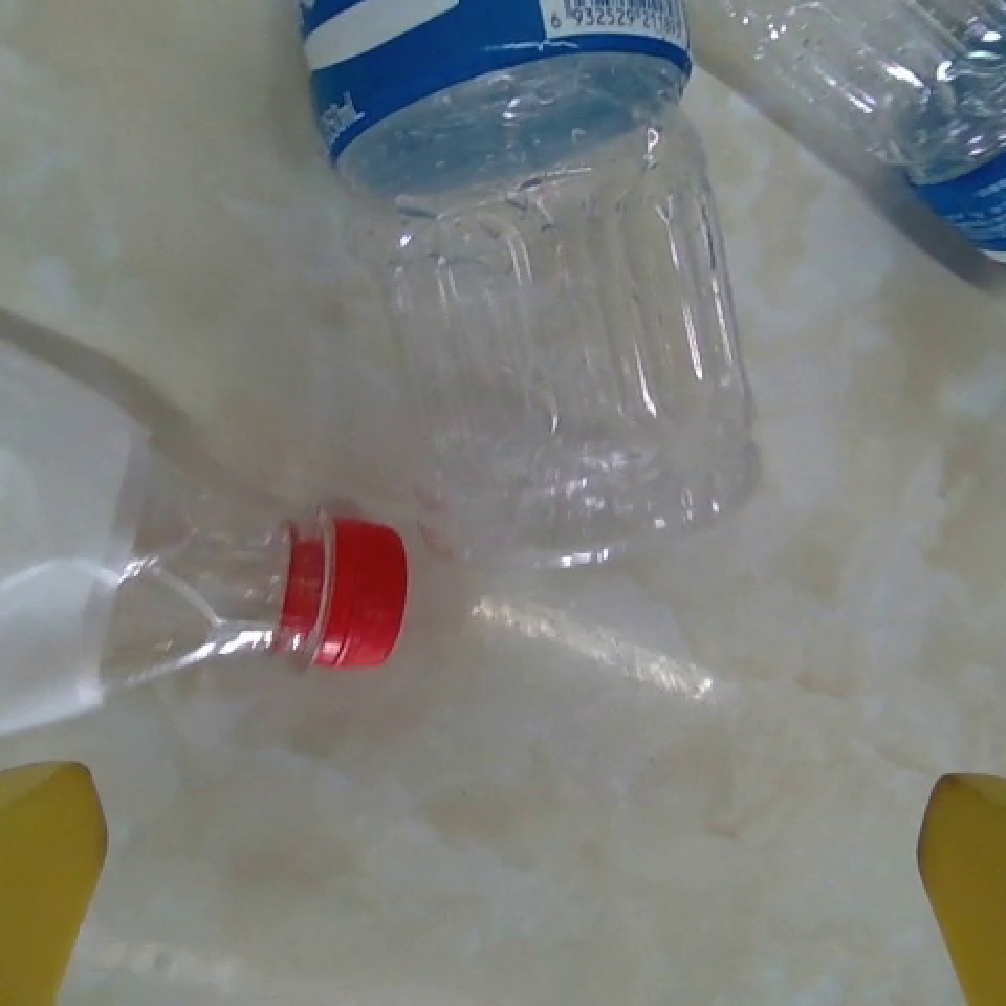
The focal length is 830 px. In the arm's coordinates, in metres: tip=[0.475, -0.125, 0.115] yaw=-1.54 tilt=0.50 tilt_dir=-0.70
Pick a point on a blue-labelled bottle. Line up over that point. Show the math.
Blue-labelled bottle: pixel (541, 315)
Going straight down, the gripper lands at: (389, 656)
Gap right in the picture ~ 0.039 m
Gap up in the picture ~ 0.069 m
Picture right, in the arm's axes = (cos(yaw), sin(yaw)) = (cos(-1.54), sin(-1.54)) = (0.031, -1.000)
Picture up, in the arm's axes = (-sin(yaw), cos(yaw)) = (1.000, 0.031)
Move = gap right * picture right + gap up * picture up = 0.039 * (0.031, -1.000) + 0.069 * (1.000, 0.031) = (0.070, -0.037) m
Goal = tip + move = (0.475, -0.125) + (0.070, -0.037) = (0.545, -0.162) m
Length of the move = sqrt(0.070**2 + (-0.037)**2) = 0.079 m
Lined up before the move (within 0.02 m)? 0.079 >= 0.02, so no
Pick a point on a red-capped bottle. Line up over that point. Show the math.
Red-capped bottle: pixel (38, 577)
Going straight down, the gripper lands at: (389, 656)
Gap right in the picture ~ -0.056 m
Gap up in the picture ~ 0.021 m
Picture right, in the arm's axes = (cos(yaw), sin(yaw)) = (cos(-1.54), sin(-1.54)) = (0.031, -1.000)
Picture up, in the arm's axes = (-sin(yaw), cos(yaw)) = (1.000, 0.031)
Move = gap right * picture right + gap up * picture up = -0.056 * (0.031, -1.000) + 0.021 * (1.000, 0.031) = (0.019, 0.057) m
Goal = tip + move = (0.475, -0.125) + (0.019, 0.057) = (0.494, -0.068) m
Length of the move = sqrt(0.019**2 + 0.057**2) = 0.060 m
Lined up before the move (within 0.02 m)? 0.060 >= 0.02, so no
